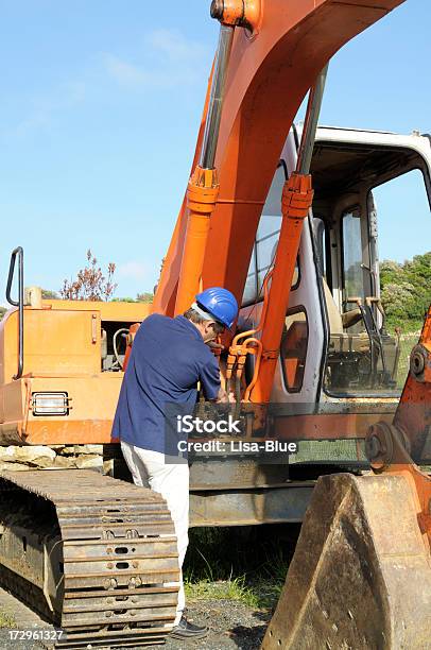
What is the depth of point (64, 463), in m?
5.926
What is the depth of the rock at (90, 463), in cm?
594.1
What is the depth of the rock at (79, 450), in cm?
592.6
